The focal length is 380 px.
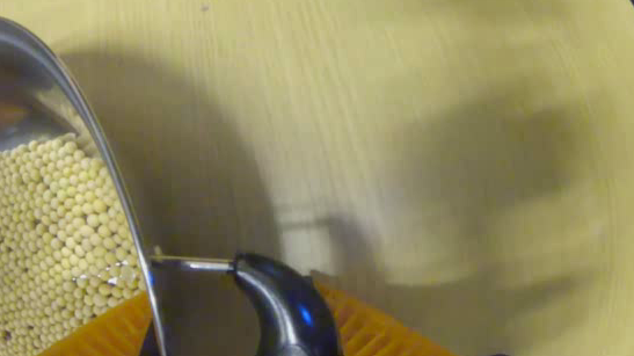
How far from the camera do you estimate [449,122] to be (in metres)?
0.165

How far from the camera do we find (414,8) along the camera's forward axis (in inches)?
6.79

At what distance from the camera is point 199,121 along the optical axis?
0.172 meters

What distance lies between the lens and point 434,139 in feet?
0.540

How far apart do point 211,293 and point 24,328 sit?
0.131 meters

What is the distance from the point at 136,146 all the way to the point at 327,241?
0.357 feet

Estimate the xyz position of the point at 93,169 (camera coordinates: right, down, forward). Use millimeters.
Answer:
(-115, -3, 168)

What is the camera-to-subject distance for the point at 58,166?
0.556ft

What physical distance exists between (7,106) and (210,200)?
13.8 centimetres

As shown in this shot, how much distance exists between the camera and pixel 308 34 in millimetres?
174

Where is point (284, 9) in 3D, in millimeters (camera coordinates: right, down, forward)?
(-14, -99, 176)

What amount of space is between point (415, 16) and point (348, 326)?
163 mm

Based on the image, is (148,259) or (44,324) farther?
(44,324)

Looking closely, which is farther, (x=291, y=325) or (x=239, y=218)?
(x=239, y=218)

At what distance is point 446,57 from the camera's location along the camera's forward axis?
169mm

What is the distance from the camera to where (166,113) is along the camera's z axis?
0.568ft

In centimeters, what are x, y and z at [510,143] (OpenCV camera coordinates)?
(9.5, -1.6, 16.3)

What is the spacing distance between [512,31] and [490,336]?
17.3 cm

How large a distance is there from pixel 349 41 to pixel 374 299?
138mm

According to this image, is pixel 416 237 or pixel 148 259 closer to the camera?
pixel 148 259

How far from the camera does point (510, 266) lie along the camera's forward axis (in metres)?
0.156
